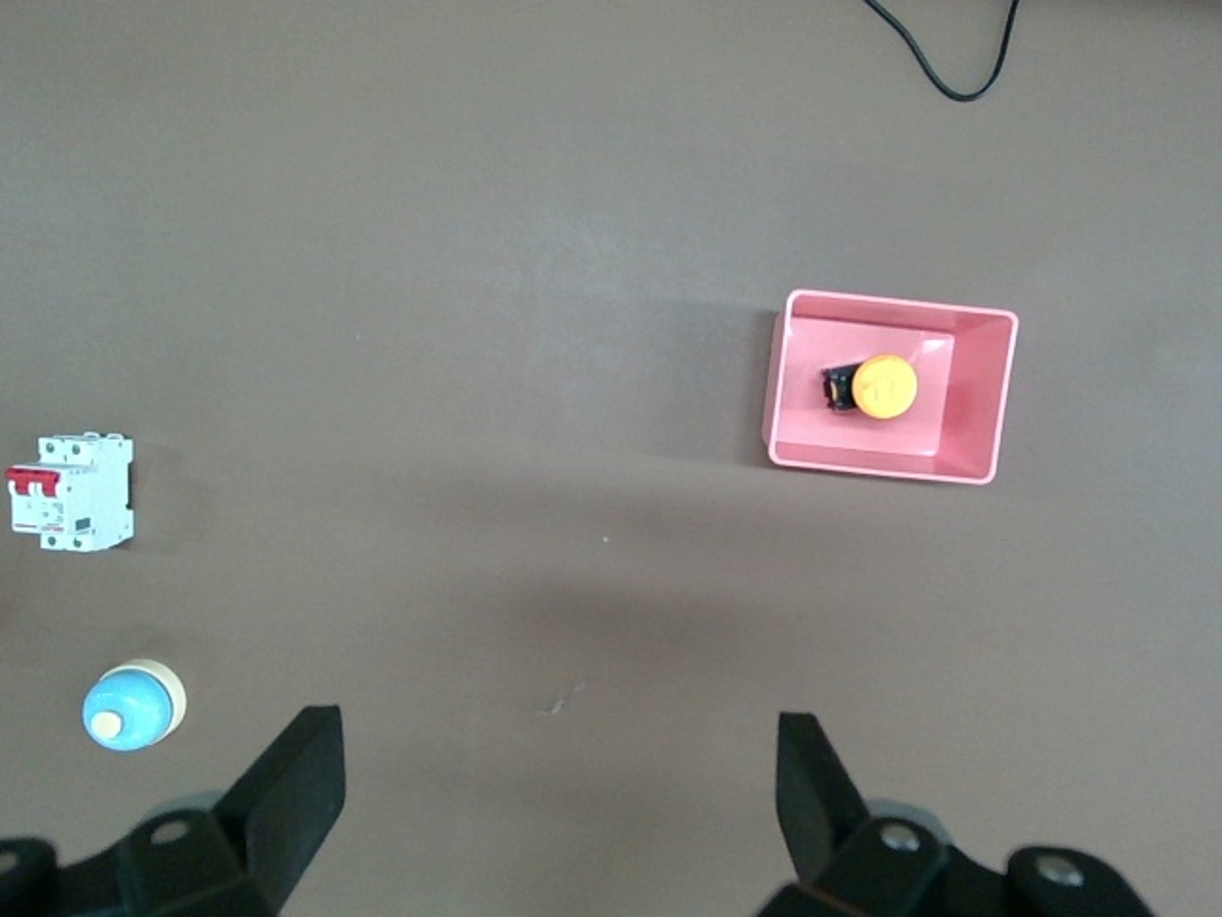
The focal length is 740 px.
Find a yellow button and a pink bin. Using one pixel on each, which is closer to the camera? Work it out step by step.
Yellow button: at (884, 381), depth ~ 44.6 cm
Pink bin: at (957, 348), depth ~ 51.8 cm
Compare the depths: 44.6 < 51.8
Answer: yellow button
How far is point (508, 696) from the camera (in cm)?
55.8
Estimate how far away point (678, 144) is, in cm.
51.1
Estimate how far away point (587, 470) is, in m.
0.538
